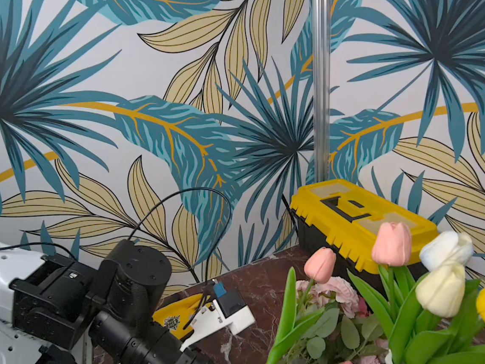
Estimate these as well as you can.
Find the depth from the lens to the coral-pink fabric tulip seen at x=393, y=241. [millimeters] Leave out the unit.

280

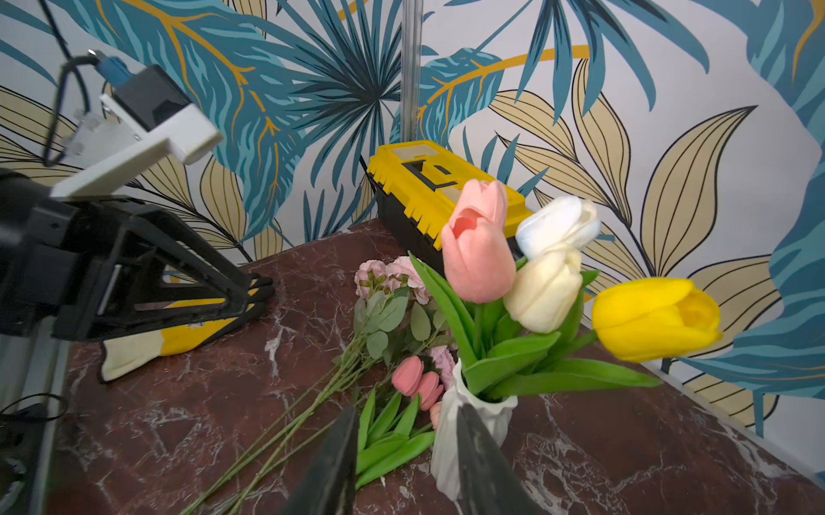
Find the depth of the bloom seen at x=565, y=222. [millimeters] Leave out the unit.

153

